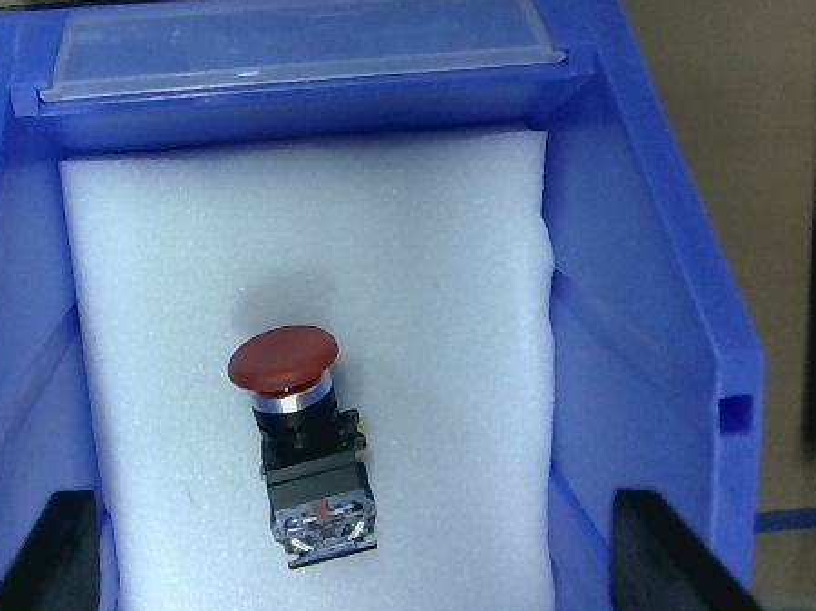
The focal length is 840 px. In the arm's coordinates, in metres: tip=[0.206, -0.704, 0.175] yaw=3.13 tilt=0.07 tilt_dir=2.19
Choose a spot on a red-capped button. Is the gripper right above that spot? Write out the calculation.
Red-capped button: pixel (285, 359)
Where the gripper would land: (317, 296)
Offset right in the image ≈ -0.013 m
Offset up in the image ≈ -0.013 m
Image right, in the arm's axes = (cos(yaw), sin(yaw)) = (cos(3.13), sin(3.13)) = (-1.000, 0.012)
Image up, in the arm's axes = (-sin(yaw), cos(yaw)) = (-0.012, -1.000)
Move = offset right × image right + offset up × image up = -0.013 × (-1.000, 0.012) + (-0.013) × (-0.012, -1.000) = (0.013, 0.013) m
Goal = tip + move = (0.206, -0.704) + (0.013, 0.013) = (0.219, -0.691) m
Distance to move = √(0.013² + 0.013²) = 0.018 m
Lined up (within 0.02 m)? 0.018 < 0.02, so yes
